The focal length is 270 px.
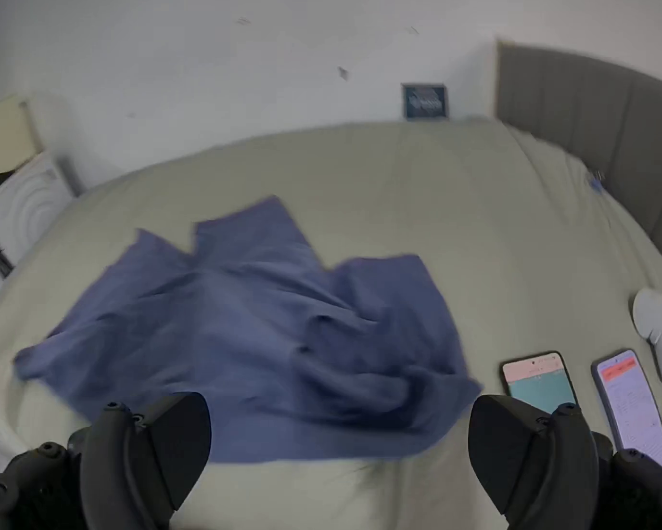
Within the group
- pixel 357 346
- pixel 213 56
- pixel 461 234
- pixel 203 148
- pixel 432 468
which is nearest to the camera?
pixel 432 468

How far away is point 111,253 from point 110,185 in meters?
0.787

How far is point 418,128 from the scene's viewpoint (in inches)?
30.07

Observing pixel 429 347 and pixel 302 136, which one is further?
pixel 302 136

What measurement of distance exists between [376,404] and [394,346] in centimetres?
6.6

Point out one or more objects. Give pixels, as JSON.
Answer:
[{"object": "white controller", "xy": [656, 333]}, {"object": "shirt", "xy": [256, 333]}]

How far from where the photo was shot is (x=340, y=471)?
7.19 inches

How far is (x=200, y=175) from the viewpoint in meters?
0.716

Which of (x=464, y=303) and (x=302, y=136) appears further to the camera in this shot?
(x=302, y=136)

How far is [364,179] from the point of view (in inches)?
20.40

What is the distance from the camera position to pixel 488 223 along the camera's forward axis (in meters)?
0.367

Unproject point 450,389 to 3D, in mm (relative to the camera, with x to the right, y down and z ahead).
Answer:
(100, 104, 200)

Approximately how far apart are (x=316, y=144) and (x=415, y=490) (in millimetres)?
798

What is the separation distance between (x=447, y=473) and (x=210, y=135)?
4.232 feet

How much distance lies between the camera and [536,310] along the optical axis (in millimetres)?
250

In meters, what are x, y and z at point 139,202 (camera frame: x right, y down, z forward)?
(-0.569, -0.188, 0.673)

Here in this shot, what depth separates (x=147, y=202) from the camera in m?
0.651

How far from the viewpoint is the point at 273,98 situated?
0.935 metres
